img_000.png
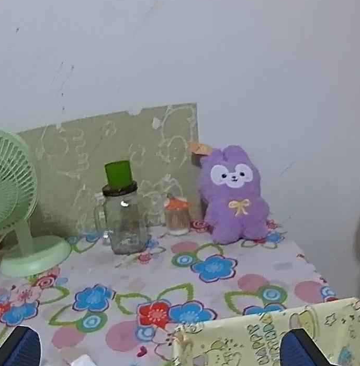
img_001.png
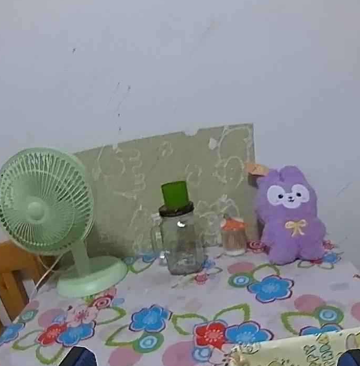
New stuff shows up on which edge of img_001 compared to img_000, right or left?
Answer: left
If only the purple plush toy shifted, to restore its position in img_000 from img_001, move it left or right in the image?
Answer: left
